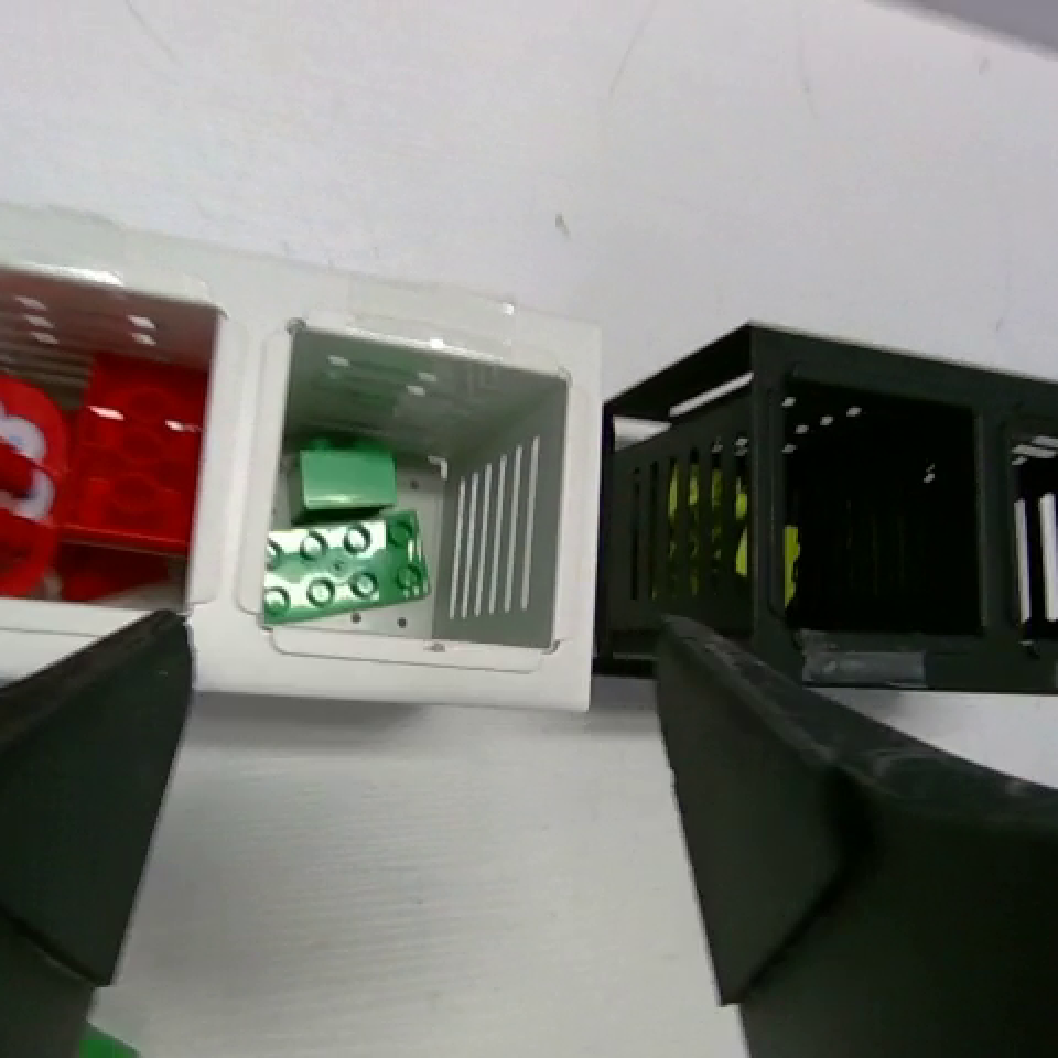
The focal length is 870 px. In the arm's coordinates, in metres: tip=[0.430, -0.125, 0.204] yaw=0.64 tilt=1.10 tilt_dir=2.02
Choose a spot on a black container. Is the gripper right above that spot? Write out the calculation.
Black container: pixel (891, 519)
Going straight down, the gripper lands at: (344, 652)
Error right in the image ~ 0.206 m
Error up in the image ~ 0.054 m
Image right, in the arm's axes = (cos(yaw), sin(yaw)) = (cos(0.64), sin(0.64)) = (0.802, 0.597)
Image up, in the arm's axes = (-sin(yaw), cos(yaw)) = (-0.597, 0.802)
Move = error right * image right + error up * image up = 0.206 * (0.802, 0.597) + 0.054 * (-0.597, 0.802) = (0.133, 0.166) m
Goal = tip + move = (0.430, -0.125) + (0.133, 0.166) = (0.563, 0.041) m
Length of the move = sqrt(0.133**2 + 0.166**2) = 0.213 m
Lined up (within 0.02 m)? 0.213 >= 0.02, so no
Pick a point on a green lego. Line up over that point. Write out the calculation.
Green lego: pixel (366, 563)
Going straight down, the gripper lands at: (344, 652)
Error right in the image ~ 0.025 m
Error up in the image ~ 0.036 m
Image right, in the arm's axes = (cos(yaw), sin(yaw)) = (cos(0.64), sin(0.64)) = (0.802, 0.597)
Image up, in the arm's axes = (-sin(yaw), cos(yaw)) = (-0.597, 0.802)
Move = error right * image right + error up * image up = 0.025 * (0.802, 0.597) + 0.036 * (-0.597, 0.802) = (-0.001, 0.044) m
Goal = tip + move = (0.430, -0.125) + (-0.001, 0.044) = (0.429, -0.081) m
Length of the move = sqrt((-0.001)**2 + 0.044**2) = 0.044 m
Lined up to begin with (within 0.02 m)? 0.044 >= 0.02, so no
